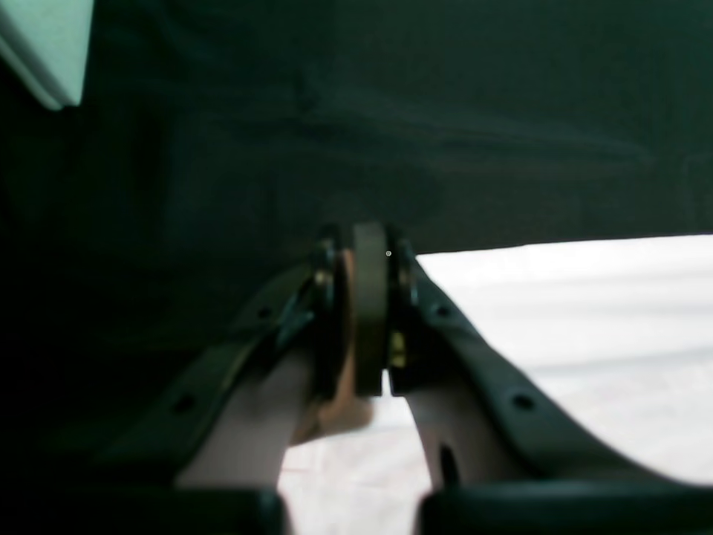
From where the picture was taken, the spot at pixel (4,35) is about 202 mm away.
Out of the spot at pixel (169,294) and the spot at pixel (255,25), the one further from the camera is the spot at pixel (255,25).
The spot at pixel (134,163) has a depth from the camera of 258 mm.
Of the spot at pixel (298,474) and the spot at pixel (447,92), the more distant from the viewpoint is the spot at pixel (447,92).
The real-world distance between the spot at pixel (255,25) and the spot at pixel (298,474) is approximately 304 mm.
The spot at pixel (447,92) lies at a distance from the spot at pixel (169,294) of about 235 mm.
